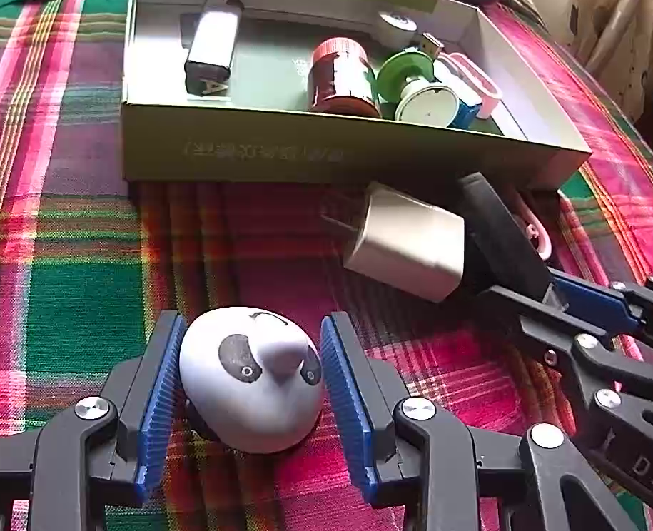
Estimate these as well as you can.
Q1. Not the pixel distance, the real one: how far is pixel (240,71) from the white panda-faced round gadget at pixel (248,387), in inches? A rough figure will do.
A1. 6 in

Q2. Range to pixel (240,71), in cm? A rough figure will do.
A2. 20 cm

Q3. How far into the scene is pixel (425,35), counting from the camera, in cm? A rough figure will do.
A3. 21 cm

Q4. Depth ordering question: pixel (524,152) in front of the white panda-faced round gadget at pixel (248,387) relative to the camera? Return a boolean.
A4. false

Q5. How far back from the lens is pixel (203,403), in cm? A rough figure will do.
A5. 10 cm

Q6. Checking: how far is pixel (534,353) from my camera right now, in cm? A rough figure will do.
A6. 14 cm

